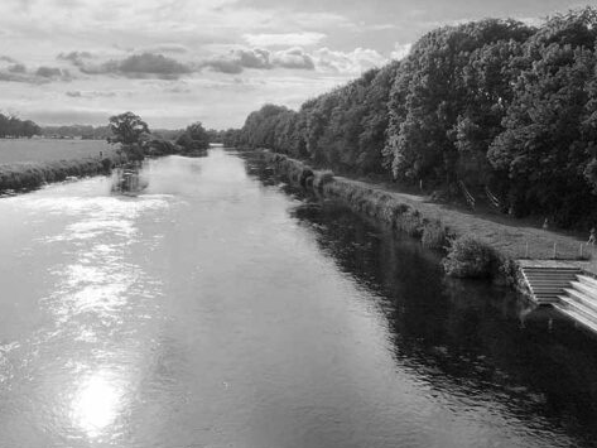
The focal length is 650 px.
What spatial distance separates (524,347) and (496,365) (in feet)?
8.97

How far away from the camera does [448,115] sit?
61234mm

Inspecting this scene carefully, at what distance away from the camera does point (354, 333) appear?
2924cm

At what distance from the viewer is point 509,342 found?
28487 millimetres

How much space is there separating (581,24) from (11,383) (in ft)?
147

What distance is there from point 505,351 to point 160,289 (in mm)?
17794

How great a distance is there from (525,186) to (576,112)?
30.3 ft

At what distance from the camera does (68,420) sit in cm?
2003

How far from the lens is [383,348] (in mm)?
27316

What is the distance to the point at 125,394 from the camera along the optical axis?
866 inches

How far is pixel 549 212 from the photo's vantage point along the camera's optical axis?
49397 mm

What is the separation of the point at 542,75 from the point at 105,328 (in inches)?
1398

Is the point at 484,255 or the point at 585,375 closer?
the point at 585,375

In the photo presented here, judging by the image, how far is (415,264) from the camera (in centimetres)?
4314

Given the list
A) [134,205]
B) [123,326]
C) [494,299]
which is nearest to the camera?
[123,326]

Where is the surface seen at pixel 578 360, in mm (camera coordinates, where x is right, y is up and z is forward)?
(11118, -5409, 26303)

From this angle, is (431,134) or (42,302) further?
(431,134)

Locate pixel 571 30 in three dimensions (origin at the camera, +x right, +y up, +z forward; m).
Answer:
(20.06, 14.23, 48.36)

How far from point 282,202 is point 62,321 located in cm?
4477

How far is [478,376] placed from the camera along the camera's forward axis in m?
24.6

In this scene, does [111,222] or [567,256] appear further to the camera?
[111,222]

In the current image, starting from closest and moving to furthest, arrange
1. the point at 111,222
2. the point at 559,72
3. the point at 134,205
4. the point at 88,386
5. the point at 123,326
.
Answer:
1. the point at 88,386
2. the point at 123,326
3. the point at 559,72
4. the point at 111,222
5. the point at 134,205

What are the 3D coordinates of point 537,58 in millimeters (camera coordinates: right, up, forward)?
(18374, 12754, 50597)
